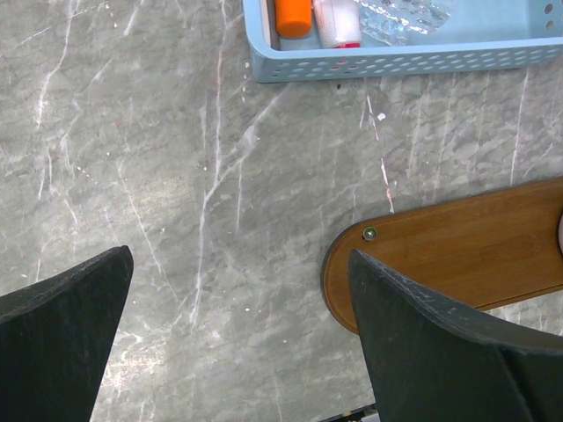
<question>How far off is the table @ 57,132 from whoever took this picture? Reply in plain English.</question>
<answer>The table @ 57,132 sits about 29.1 cm away.</answer>
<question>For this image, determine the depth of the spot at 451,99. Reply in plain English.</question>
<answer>36.4 cm or so.</answer>
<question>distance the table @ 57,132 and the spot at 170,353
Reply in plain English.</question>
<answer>20.5 cm</answer>
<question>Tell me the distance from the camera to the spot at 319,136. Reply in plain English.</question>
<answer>It's roughly 33.8 cm from the lens.</answer>
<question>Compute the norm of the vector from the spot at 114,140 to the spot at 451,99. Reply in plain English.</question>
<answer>It comes to 30.4 cm.</answer>
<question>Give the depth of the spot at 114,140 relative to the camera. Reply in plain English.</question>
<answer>Roughly 30.1 cm from the viewpoint.</answer>
